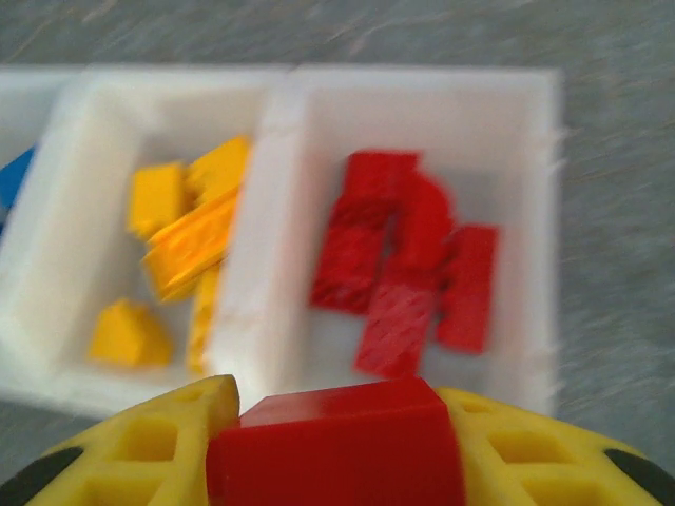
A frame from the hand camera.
(1) I want to know how far the red end bin at (422,86) is from the camera. Reply in plain English.
Solution: About 18.5cm from the camera.
(2) the depth at the red lego at (338,448)? Reply in plain English.
Solution: Maybe 6.4cm.
(3) What's the z-distance of the spot at (243,26) from the camera? Reply in plain English.
Solution: Close to 32.3cm.
(4) distance from camera to the spot at (432,409)? Reply in plain English.
Solution: Somewhere near 6.5cm.
(5) What's the distance between the red end bin at (422,86) and the red lego at (338,448)? Reply in plain English.
Solution: Straight line: 16.4cm.
(6) How far off is the spot at (432,409) from the spot at (581,116)? Reply in plain English.
Solution: It's about 25.4cm.
(7) If I drew a straight line from the spot at (62,399) to the spot at (45,292), how long would it be? Reply in plain English.
Solution: 5.9cm
